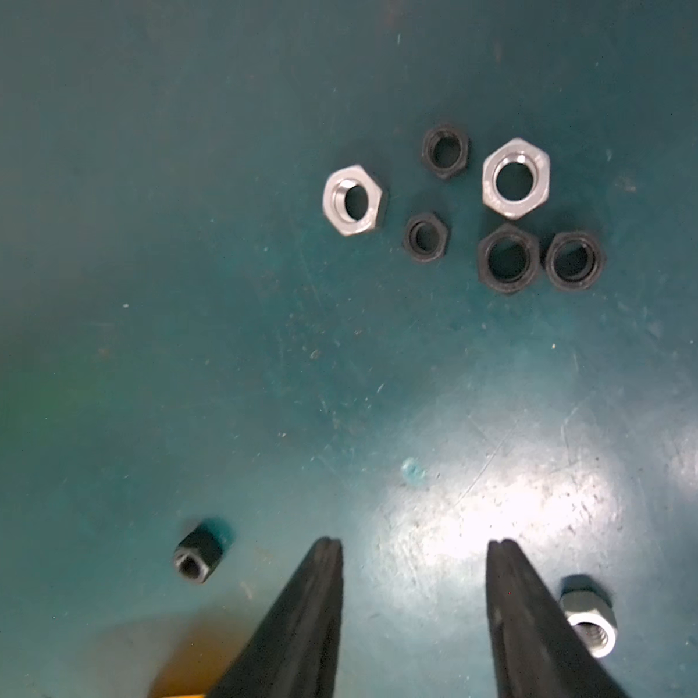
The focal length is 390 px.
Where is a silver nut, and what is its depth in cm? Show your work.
Pixel: (519, 151)
Edges: (482, 178), (549, 178)
Span in the image = 549 - 482 = 67 px
Physical span ≈ 2.4 cm
Distance = focal length × physical span / span in the image = 390 × 2.4 / 67 = 14.0 cm
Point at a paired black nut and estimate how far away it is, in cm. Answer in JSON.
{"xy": [574, 257], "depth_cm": 15.4}
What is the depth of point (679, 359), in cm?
15.6
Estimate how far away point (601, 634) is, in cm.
18.4
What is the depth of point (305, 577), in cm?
7.9
